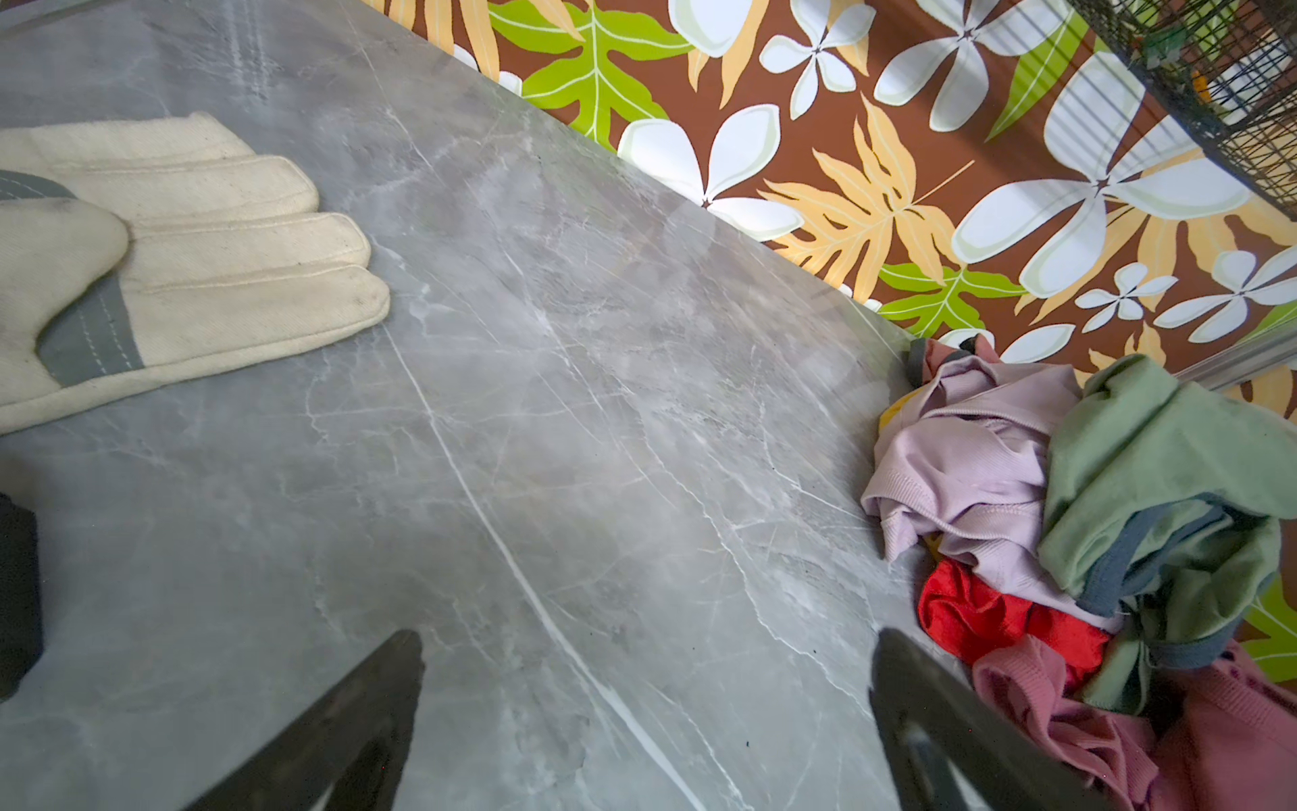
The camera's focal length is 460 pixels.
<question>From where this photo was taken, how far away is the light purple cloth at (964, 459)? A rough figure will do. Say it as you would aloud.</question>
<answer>three hundred eighteen millimetres</answer>
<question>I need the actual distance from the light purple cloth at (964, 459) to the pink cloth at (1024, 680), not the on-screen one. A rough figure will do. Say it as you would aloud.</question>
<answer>one hundred thirty-two millimetres</answer>
